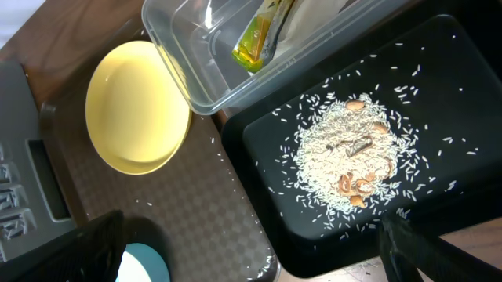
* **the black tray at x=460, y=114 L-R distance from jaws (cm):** right by 19.8
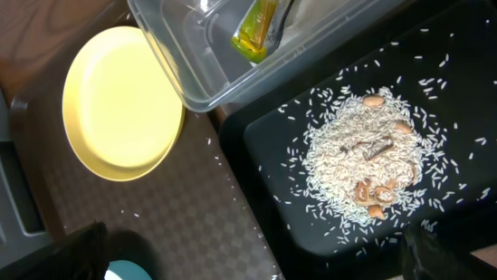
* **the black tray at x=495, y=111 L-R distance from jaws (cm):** right by 19.8
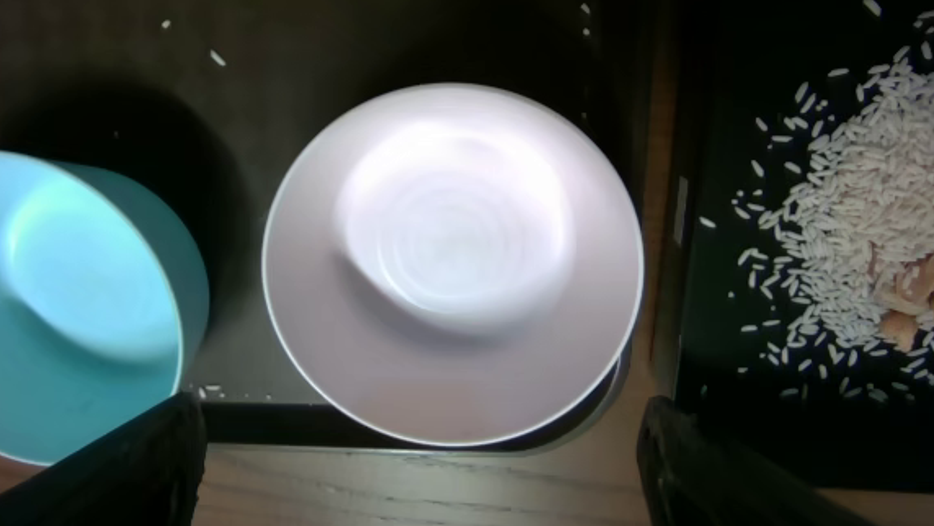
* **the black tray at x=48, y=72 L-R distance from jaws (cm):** left by 14.6
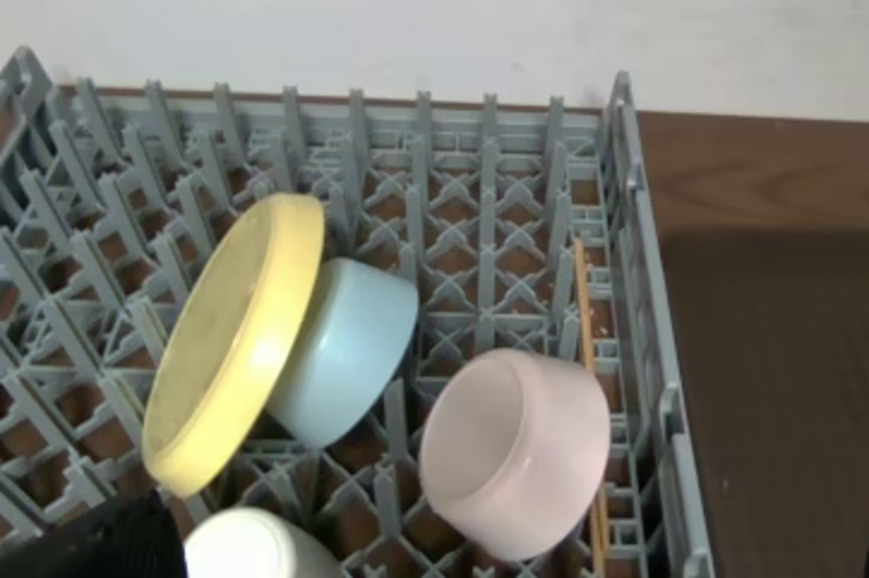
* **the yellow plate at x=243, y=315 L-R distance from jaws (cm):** left by 13.5
